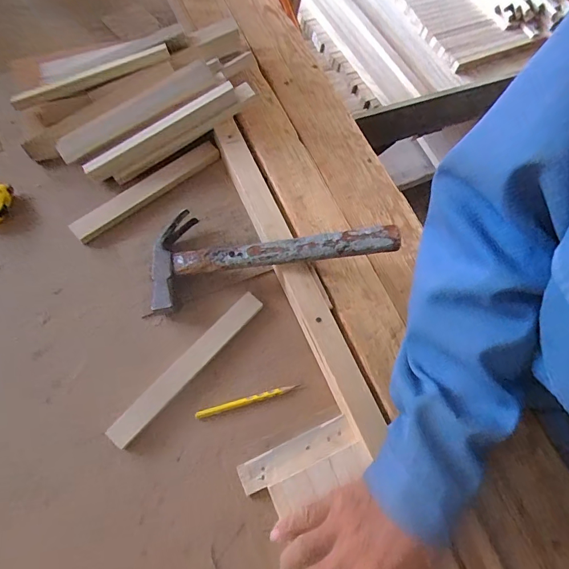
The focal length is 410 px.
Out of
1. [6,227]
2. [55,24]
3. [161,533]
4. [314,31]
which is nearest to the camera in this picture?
[161,533]

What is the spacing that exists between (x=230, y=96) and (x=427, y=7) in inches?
40.05

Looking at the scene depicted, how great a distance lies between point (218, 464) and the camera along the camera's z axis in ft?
1.453

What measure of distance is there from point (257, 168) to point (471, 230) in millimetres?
313

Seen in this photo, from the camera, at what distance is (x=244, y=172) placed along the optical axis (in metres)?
0.541

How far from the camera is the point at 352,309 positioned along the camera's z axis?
18.94 inches

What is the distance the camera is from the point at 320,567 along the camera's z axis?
14.26 inches

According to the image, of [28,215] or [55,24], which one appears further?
[55,24]

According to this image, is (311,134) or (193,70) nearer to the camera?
(193,70)

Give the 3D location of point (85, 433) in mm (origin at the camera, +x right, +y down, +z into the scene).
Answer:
(-210, 157, 430)

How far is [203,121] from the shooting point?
1.715ft

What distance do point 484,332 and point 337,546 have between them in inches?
9.01

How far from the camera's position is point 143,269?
19.33 inches

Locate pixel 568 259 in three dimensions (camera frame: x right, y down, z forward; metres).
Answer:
(0.171, -0.015, 0.245)

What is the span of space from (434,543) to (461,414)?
4.64 inches

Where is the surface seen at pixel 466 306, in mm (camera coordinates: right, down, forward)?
(149, 18, 333)

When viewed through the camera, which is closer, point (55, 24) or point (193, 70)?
point (193, 70)

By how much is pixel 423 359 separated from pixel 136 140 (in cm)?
40.6

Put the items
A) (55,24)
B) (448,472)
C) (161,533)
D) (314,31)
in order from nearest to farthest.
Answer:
1. (448,472)
2. (161,533)
3. (55,24)
4. (314,31)

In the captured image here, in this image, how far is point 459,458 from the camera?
333 mm

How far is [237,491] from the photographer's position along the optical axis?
43.5 centimetres

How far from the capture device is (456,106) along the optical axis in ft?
2.627

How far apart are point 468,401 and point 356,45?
1.135 m
